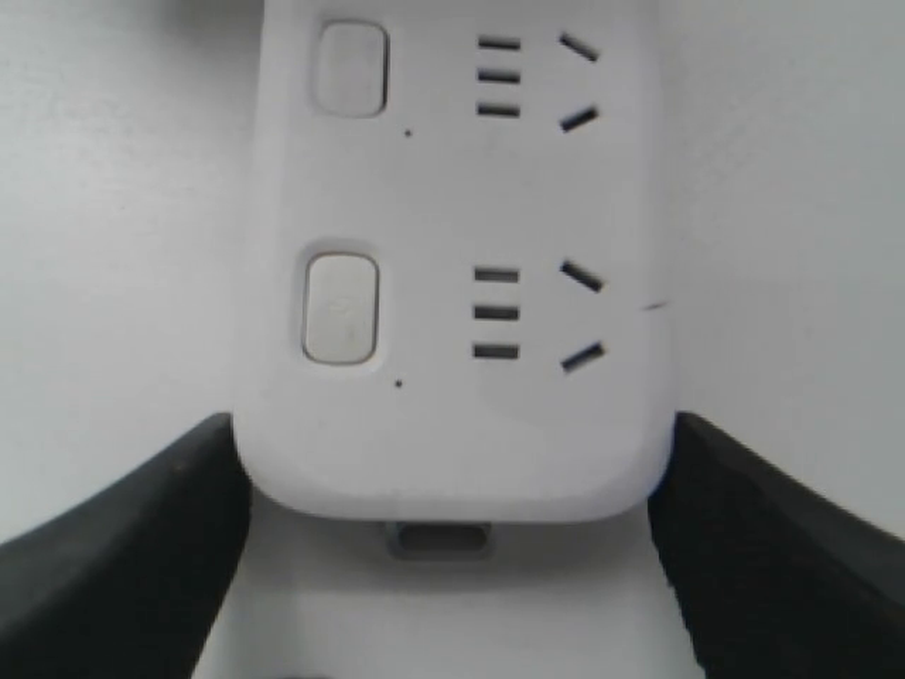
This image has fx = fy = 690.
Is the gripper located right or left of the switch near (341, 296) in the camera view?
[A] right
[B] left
A
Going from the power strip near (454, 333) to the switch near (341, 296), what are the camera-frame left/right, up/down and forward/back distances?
left 1.8cm, up 0.6cm and forward 0.2cm
